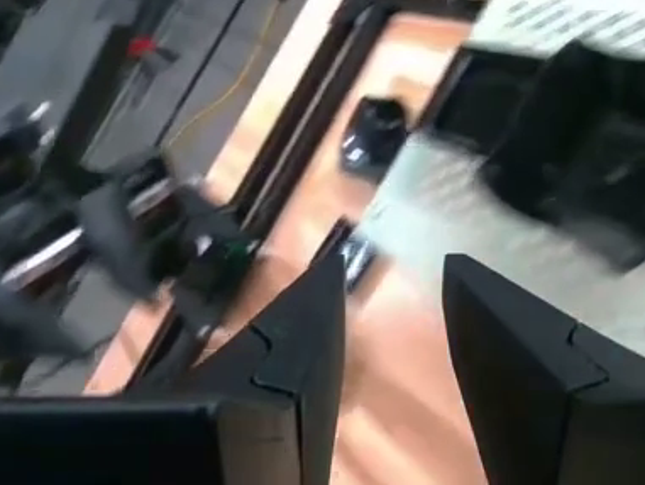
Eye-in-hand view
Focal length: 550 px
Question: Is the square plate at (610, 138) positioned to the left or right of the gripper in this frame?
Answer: right

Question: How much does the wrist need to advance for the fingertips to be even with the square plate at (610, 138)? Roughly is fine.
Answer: 15 cm

